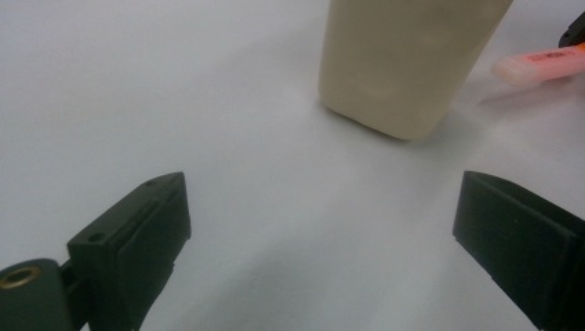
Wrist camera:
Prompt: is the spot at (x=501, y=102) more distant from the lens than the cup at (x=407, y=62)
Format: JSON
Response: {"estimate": true}

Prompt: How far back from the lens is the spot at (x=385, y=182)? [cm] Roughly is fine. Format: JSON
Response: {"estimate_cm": 17}

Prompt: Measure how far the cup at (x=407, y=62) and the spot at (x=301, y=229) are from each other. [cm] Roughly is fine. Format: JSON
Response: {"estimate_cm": 10}

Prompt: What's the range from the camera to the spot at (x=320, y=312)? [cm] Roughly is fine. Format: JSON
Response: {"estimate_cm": 13}

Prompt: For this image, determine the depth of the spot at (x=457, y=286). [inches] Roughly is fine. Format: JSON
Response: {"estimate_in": 5}

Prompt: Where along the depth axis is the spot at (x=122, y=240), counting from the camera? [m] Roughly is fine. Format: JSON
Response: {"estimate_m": 0.06}

